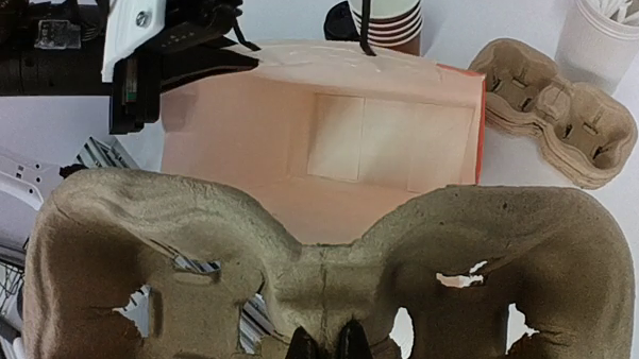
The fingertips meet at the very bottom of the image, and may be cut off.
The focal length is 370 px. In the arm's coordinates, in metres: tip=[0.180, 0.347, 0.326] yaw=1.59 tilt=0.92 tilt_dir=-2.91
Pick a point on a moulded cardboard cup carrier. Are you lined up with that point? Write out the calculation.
Moulded cardboard cup carrier: at (319, 263)
Spot straight below the gripper: (330, 344)
Error right in the picture ~ 0.000 m
Error up in the picture ~ 0.022 m
Picture right, in the arm's axes = (cos(yaw), sin(yaw)) = (cos(1.59), sin(1.59)) = (-0.019, 1.000)
Picture up, in the arm's axes = (-sin(yaw), cos(yaw)) = (-1.000, -0.019)
Move = error right * picture right + error up * picture up = 0.000 * (-0.019, 1.000) + 0.022 * (-1.000, -0.019) = (-0.022, 0.000) m
New position = tip + move = (0.180, 0.347) + (-0.022, 0.000) = (0.158, 0.347) m
Length of the move = sqrt((-0.022)**2 + 0.000**2) = 0.022 m
Lined up (within 0.02 m)? 0.022 >= 0.02, so no
